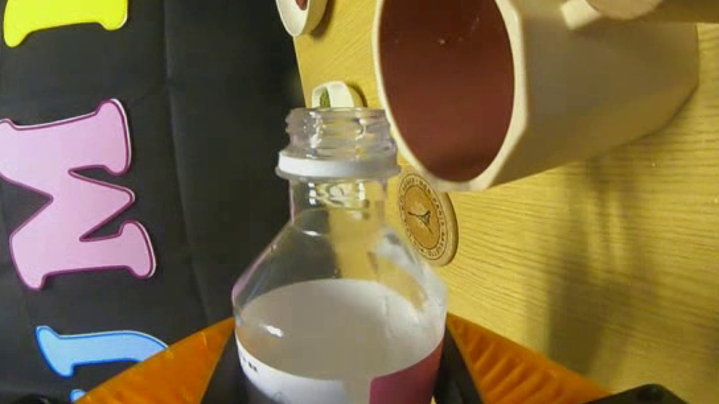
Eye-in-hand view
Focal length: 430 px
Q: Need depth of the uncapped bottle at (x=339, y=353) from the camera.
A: 4.0 inches.
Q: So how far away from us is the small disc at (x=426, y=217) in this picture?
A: 14.5 inches.
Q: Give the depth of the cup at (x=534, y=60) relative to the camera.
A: 3.7 inches.
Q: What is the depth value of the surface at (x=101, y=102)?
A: 25.7 inches.
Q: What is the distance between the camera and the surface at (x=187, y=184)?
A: 27.5 inches.
